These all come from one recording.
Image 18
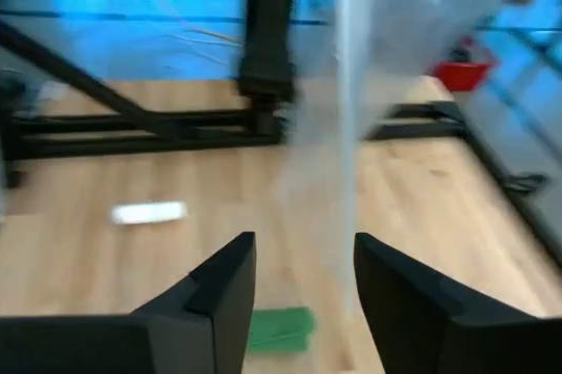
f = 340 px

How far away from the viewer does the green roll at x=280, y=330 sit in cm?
Estimated at 34.7 cm.
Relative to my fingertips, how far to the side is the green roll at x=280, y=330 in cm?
Roughly 0.6 cm left.
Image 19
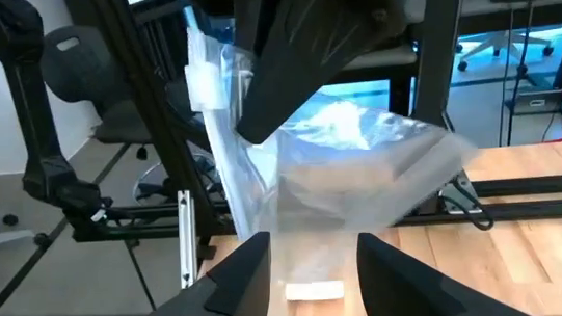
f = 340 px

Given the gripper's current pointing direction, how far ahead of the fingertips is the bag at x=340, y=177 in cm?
Approximately 4.8 cm.
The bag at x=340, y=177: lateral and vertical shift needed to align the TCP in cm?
1.5 cm right and 0.7 cm up.
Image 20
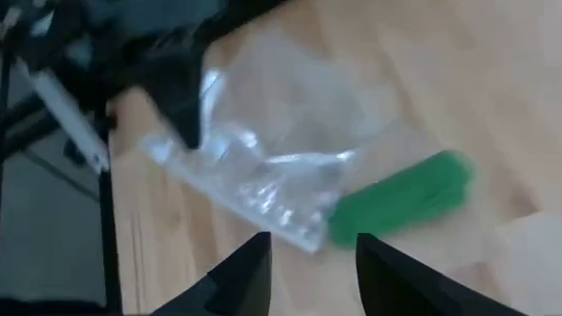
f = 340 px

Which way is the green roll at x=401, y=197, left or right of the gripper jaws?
It's right for the green roll at x=401, y=197.
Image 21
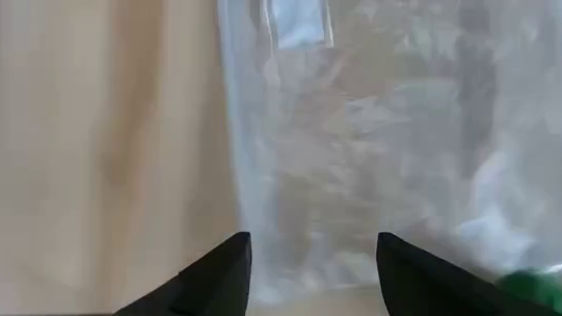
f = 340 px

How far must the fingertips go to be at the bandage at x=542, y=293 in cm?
Around 8.8 cm, I'd say.
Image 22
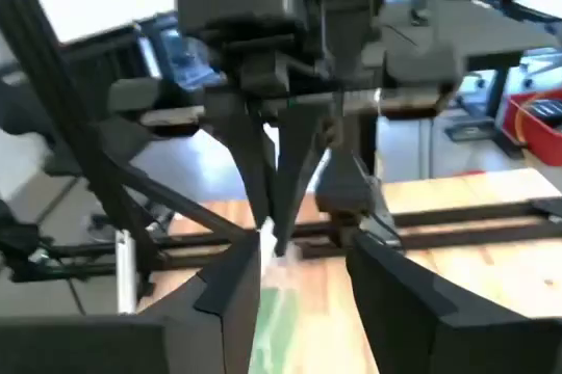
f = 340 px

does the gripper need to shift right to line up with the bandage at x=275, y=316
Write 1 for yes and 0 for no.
0
